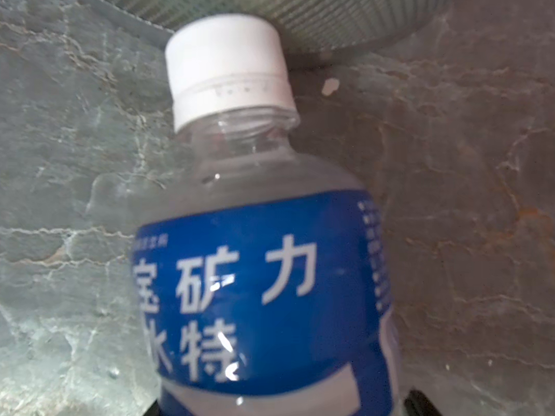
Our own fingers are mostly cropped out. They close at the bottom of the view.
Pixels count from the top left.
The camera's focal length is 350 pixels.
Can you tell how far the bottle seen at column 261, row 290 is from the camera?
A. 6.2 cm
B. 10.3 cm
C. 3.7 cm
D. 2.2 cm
A. 6.2 cm
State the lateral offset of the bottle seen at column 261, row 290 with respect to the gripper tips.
left by 0.3 cm
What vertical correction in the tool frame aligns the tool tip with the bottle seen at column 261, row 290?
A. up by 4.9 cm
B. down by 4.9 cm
A. up by 4.9 cm
